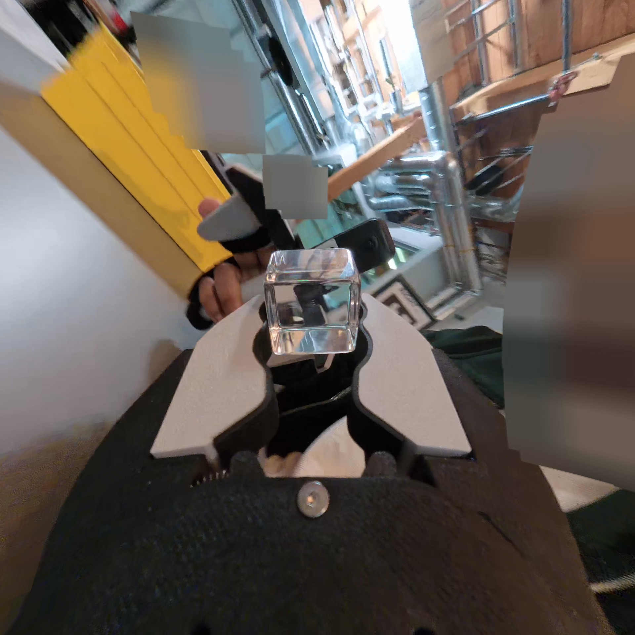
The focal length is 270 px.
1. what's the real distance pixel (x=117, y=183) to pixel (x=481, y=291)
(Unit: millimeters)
Close to 3485 millimeters.
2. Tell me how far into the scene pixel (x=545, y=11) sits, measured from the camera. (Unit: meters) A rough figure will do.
Around 1.97 meters.
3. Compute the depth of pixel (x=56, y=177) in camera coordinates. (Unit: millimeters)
Depth: 227 millimeters.
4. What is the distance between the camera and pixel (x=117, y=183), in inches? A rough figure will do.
Estimated at 13 inches.
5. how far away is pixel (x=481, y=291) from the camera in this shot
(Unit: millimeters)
3080 millimeters from the camera.
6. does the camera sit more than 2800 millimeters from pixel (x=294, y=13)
Yes
